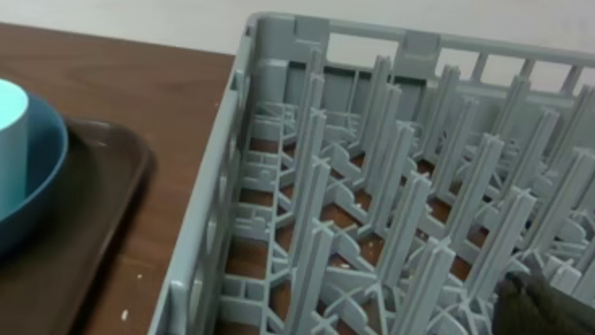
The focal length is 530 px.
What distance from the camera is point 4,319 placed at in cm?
26.9

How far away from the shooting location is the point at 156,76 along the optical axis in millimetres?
536

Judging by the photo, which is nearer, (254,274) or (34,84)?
(254,274)

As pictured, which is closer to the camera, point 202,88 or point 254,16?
point 254,16

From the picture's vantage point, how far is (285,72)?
46.3 centimetres

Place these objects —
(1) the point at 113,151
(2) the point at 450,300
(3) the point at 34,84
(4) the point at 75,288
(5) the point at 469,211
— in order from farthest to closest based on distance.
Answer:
(3) the point at 34,84, (1) the point at 113,151, (5) the point at 469,211, (2) the point at 450,300, (4) the point at 75,288

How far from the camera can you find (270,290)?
312 millimetres

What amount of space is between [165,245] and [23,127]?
11.8 centimetres

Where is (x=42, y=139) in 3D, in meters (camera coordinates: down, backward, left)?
(-0.018, -0.343, 0.177)

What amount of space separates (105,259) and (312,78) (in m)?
0.198

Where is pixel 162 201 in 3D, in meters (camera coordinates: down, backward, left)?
(0.025, -0.377, 0.099)

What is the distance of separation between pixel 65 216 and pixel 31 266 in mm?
49

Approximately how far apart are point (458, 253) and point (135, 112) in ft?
0.966

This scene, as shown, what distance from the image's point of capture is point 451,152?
424mm

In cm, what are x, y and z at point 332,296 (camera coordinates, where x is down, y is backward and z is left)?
(7.2, -30.7, -1.8)

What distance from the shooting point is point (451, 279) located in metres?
0.339

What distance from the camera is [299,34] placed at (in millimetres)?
447

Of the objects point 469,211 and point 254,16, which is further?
point 254,16

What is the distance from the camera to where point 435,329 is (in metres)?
0.305

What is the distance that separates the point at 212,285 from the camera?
258 millimetres

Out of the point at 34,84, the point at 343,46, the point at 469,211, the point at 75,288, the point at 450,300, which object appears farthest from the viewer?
the point at 343,46

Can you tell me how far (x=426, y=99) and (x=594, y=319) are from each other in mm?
398
